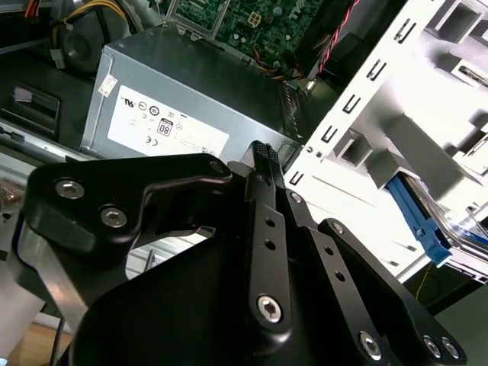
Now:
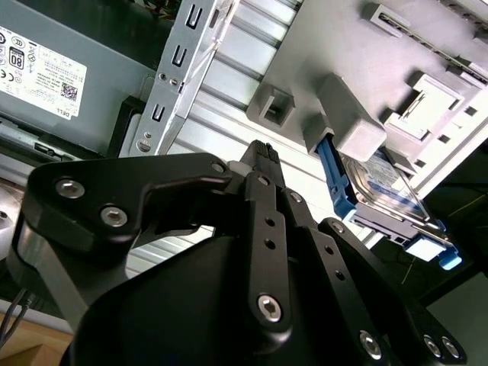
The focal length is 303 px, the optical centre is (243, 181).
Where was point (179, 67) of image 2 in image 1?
[326, 142]
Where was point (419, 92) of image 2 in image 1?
[485, 133]
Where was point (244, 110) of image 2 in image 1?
hidden
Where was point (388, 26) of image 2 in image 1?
[467, 77]
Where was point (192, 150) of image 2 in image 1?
hidden
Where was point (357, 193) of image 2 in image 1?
[448, 238]
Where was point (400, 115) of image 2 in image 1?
[465, 153]
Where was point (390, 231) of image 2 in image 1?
[475, 271]
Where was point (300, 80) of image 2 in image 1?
[371, 120]
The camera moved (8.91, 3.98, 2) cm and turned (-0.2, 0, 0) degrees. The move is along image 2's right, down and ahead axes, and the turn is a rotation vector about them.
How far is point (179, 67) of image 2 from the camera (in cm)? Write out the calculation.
Same point in image 1: (326, 142)
Lens distortion: small
Without the rotation = (326, 142) rotated by (0.2, 0, 0) degrees = (326, 141)
Shift in x = 326 - 179 = 147 px
Pixels from centre = 326 - 243 = 83 px
Depth = (focal length · move right - pixels from centre · move ahead) / shift = (303 · 8.91 - 83 · 2) / 147 = (2699.73 - 166) / 147 = 2533.73 / 147 = 17.2 cm
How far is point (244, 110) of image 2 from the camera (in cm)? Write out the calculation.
Same point in image 1: hidden, so can't triangulate
Estimated depth ≈ 36.5 cm
